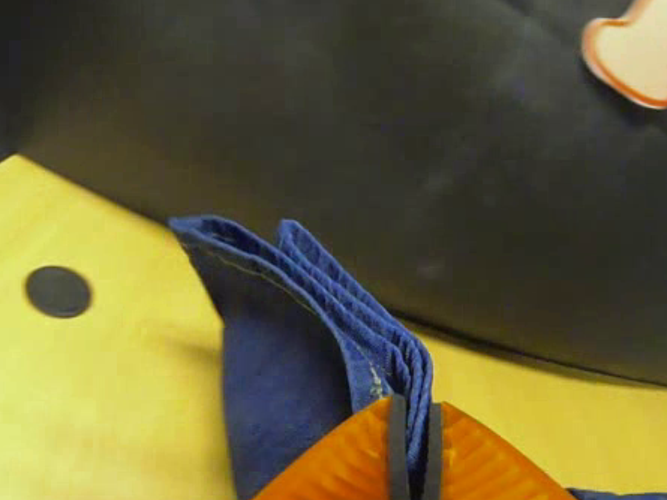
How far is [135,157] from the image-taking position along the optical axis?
0.401 m

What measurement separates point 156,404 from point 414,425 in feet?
0.715

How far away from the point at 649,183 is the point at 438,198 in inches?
7.60

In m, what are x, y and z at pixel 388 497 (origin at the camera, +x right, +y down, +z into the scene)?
(0.009, 0.062, 0.092)

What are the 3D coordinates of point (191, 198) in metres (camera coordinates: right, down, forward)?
(-0.131, -0.050, 0.422)

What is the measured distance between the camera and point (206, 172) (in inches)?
15.86

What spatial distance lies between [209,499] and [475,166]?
33.3 cm

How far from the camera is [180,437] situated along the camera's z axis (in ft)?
0.889

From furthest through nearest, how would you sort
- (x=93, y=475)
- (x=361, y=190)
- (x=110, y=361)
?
(x=361, y=190)
(x=110, y=361)
(x=93, y=475)

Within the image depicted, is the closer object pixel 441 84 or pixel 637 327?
pixel 441 84

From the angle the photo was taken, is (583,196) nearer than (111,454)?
No

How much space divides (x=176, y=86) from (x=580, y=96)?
32.2cm

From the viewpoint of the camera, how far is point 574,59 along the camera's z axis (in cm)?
29.7

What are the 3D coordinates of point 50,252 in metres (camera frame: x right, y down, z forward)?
(-0.238, 0.008, 0.350)

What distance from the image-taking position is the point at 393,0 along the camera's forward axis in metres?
0.292

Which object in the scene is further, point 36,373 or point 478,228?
point 478,228

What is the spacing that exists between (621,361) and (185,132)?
56.7 centimetres

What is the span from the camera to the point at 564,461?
1.220 ft

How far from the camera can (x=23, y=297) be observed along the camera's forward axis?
0.301m

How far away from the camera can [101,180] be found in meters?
0.422

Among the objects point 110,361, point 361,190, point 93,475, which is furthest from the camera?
point 361,190

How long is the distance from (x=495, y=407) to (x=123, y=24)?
504 mm

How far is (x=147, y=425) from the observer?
0.268 metres
